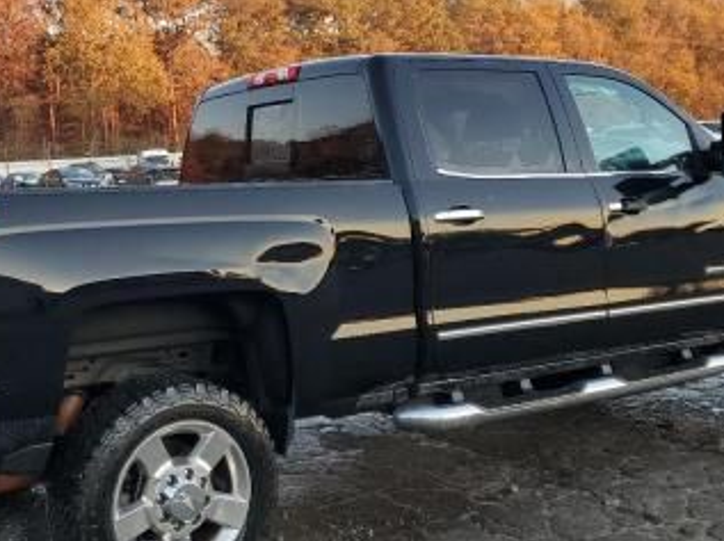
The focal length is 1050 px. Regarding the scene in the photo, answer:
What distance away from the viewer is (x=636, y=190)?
5.20m

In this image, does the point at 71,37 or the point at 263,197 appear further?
the point at 71,37

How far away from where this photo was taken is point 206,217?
3.70 metres

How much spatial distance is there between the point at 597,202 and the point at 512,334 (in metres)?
0.81

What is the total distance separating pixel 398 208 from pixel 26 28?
212ft

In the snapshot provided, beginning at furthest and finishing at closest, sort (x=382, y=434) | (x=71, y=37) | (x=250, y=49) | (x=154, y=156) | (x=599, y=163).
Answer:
1. (x=250, y=49)
2. (x=71, y=37)
3. (x=154, y=156)
4. (x=382, y=434)
5. (x=599, y=163)

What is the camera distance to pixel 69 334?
3.40 m

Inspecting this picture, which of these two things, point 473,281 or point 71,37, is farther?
point 71,37

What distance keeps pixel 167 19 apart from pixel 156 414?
7149 cm

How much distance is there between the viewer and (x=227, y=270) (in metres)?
3.71

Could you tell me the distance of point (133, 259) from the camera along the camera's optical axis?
11.4 feet

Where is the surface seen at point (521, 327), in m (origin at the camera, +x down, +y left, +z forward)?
(0.25, -0.69, 4.68)

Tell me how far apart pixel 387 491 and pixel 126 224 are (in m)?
2.14

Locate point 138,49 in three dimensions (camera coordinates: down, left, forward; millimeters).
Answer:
(-13267, 13441, 62974)

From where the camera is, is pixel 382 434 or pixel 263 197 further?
pixel 382 434

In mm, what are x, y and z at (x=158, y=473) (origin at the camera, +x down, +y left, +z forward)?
(705, 704, 3581)

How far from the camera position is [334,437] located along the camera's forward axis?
604cm

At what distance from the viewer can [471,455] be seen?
18.3 feet

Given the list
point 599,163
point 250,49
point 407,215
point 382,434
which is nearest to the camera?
point 407,215

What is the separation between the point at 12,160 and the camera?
58.5 meters

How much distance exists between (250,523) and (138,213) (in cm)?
119

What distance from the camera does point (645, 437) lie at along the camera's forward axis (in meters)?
5.88

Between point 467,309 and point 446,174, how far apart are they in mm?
567
